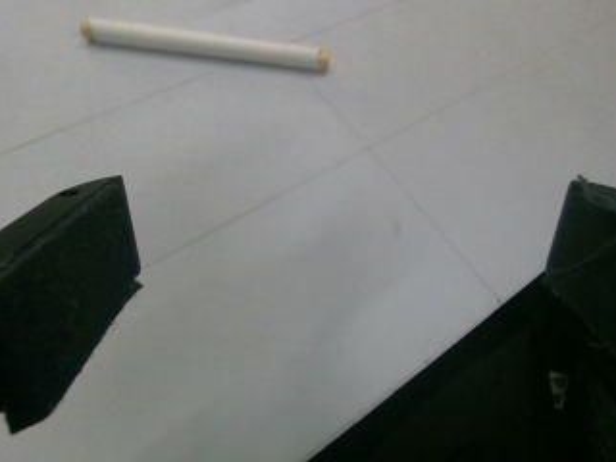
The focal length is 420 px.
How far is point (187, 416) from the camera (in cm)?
16.5
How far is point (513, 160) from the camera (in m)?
0.245
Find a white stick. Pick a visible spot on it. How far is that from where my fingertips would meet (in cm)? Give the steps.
Where the fingertips would meet: pixel (332, 213), depth: about 10.8 cm
White stick: pixel (205, 45), depth: about 24.8 cm
Ahead = object depth - fingertip depth = 24.8 - 10.8 = 14.0 cm
Right of the fingertips: about -7.0 cm
Down from the fingertips: about -10.6 cm
Distance = sqrt(ahead^2 + right^2 + down^2) = sqrt(14.0^2 + (-7.0)^2 + (-10.6)^2) = 18.9 cm
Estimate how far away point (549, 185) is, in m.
0.240
